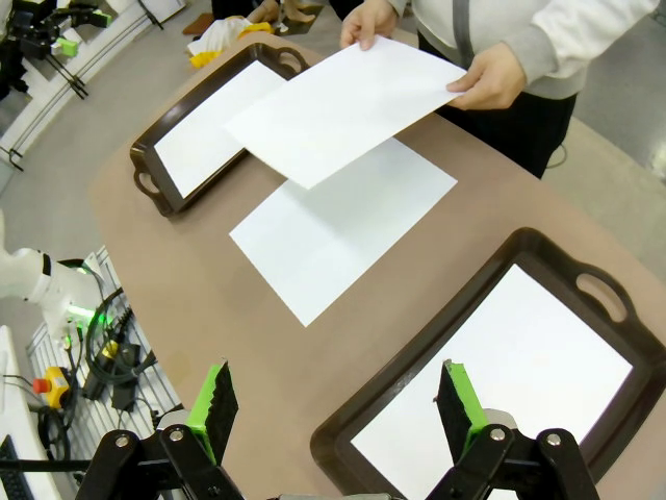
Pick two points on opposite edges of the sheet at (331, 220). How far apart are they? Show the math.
True size ≈ 29.2 cm
Edge pixels: (267, 280), (409, 149)
Apparent size = √((409 - 267)² + (280 - 149)²) = 193 px
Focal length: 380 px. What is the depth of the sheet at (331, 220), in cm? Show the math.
Depth = focal length · true size / apparent size = 380 · 29.2 / 193 = 57.5 cm
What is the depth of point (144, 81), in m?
2.485
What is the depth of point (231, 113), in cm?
69.4
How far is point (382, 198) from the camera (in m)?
0.533
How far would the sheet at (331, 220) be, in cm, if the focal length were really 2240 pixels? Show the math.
Depth = focal length · true size / apparent size = 2240 · 29.2 / 193 = 338.9 cm
